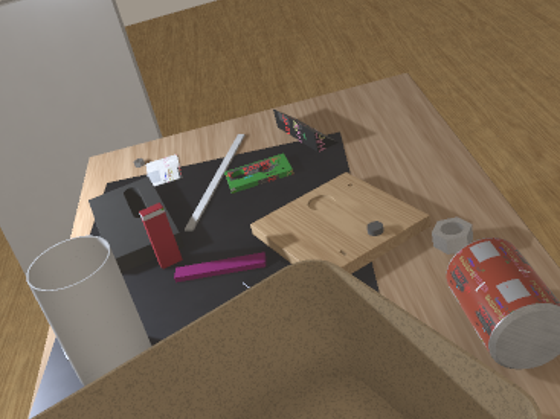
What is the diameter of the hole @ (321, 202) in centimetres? About 3.5 cm
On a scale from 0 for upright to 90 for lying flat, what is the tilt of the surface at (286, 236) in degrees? About 89 degrees
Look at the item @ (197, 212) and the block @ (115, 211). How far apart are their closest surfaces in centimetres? About 1.1 cm
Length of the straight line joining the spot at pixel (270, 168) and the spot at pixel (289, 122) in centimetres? About 10.1 cm
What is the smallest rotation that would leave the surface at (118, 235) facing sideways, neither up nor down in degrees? About 90 degrees
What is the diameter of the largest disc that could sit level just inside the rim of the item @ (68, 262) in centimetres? About 8.5 cm
